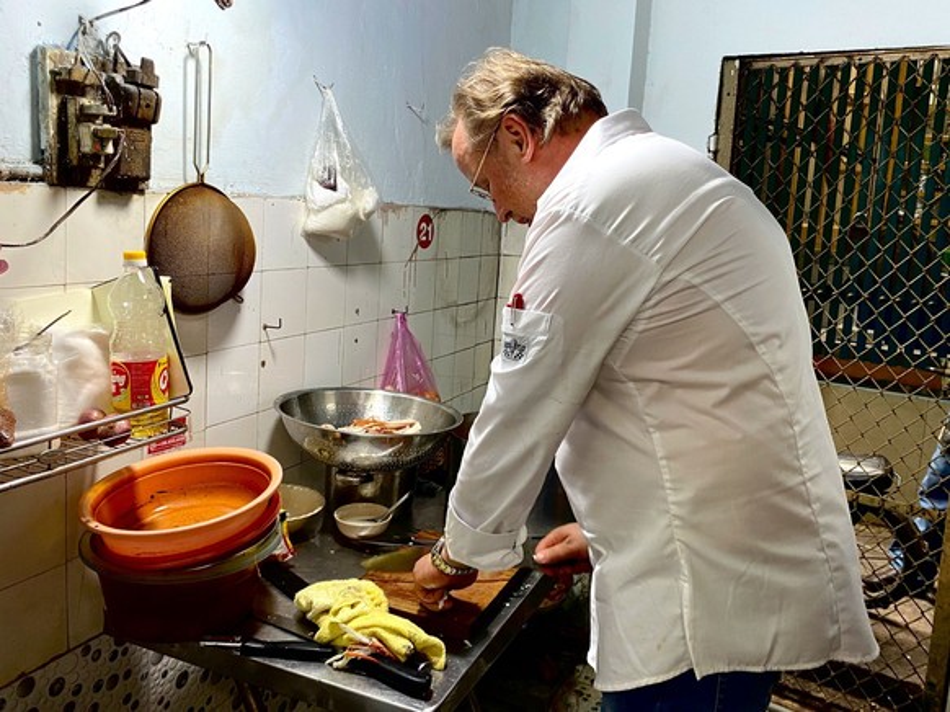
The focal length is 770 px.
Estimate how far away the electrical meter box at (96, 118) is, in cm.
124.7
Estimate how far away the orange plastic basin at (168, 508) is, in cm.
134.2
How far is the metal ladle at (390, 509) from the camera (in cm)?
171.1
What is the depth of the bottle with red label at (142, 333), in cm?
126.2
